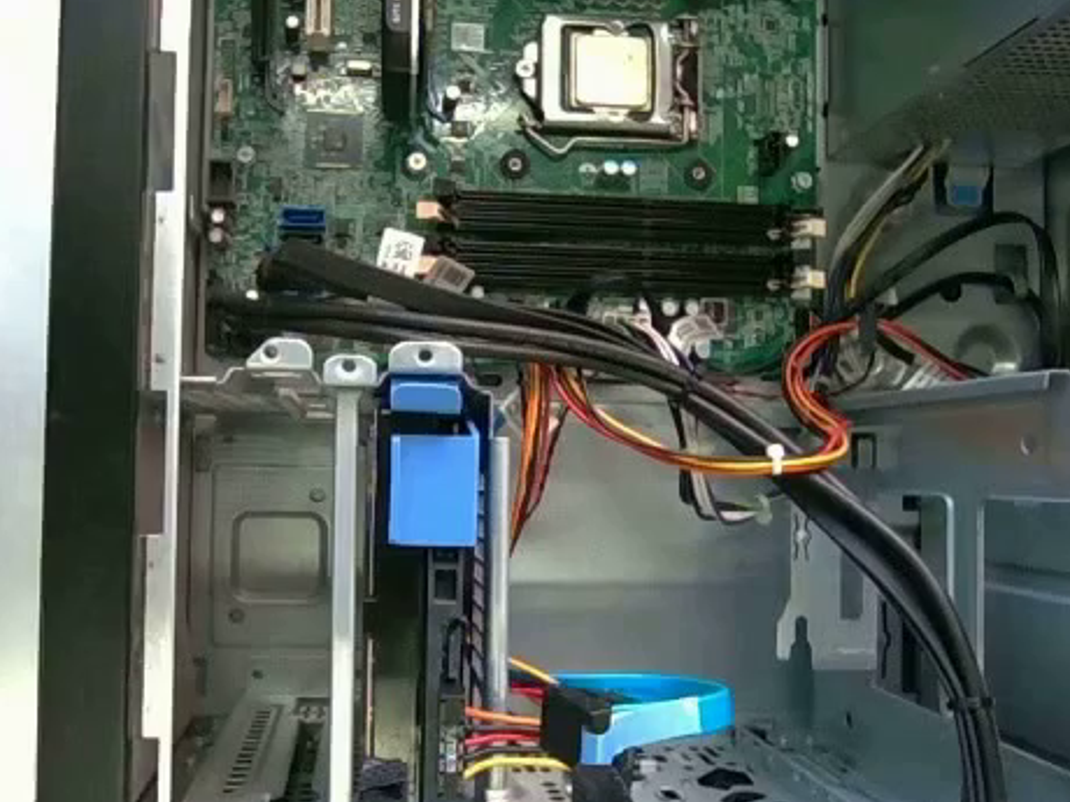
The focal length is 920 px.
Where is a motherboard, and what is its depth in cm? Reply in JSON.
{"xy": [517, 84], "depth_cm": 36.5}
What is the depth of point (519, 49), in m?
0.37
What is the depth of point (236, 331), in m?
0.34
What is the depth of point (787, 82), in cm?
37.6
